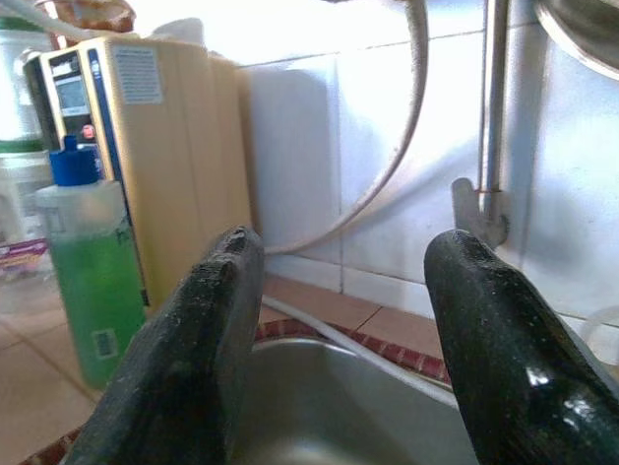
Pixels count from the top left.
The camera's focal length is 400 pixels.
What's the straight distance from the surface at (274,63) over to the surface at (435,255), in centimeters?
41.3 cm or so.

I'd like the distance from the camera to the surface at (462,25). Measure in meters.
Roughly 0.329 m from the viewpoint.

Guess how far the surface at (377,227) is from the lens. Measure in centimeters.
Roughly 42.7 cm.

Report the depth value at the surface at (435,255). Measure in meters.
0.099 m, roughly.

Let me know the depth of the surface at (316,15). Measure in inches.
The surface at (316,15) sits about 16.1 in away.

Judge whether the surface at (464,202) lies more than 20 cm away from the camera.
yes

